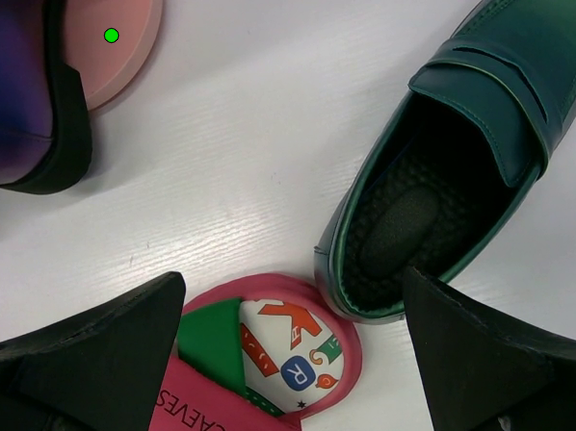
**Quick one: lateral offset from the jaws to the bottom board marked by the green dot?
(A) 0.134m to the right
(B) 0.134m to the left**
(B) 0.134m to the left

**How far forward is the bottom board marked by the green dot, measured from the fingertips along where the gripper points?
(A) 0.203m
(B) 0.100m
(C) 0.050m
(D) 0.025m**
(A) 0.203m

